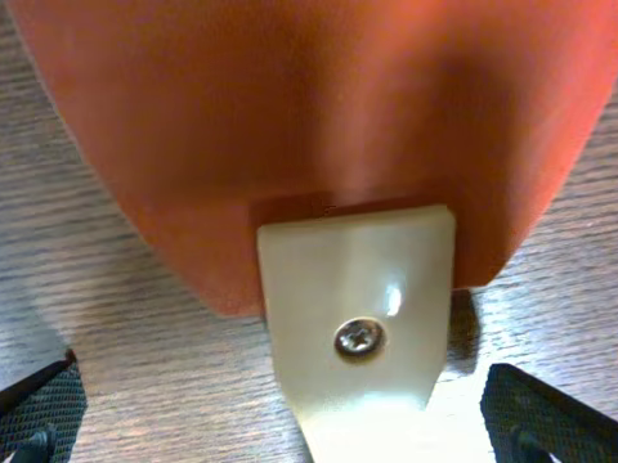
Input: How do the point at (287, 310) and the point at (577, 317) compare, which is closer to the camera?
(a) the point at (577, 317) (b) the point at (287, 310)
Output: (b) the point at (287, 310)
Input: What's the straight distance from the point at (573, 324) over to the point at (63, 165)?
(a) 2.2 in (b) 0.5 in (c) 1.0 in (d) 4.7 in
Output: (d) 4.7 in
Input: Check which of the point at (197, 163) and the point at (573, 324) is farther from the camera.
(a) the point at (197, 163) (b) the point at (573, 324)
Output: (b) the point at (573, 324)
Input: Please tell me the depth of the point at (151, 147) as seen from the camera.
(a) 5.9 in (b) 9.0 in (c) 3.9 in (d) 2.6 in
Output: (d) 2.6 in
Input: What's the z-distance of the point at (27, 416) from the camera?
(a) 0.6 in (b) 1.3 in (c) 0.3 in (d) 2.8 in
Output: (d) 2.8 in
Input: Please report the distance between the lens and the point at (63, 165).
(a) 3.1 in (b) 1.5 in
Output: (a) 3.1 in
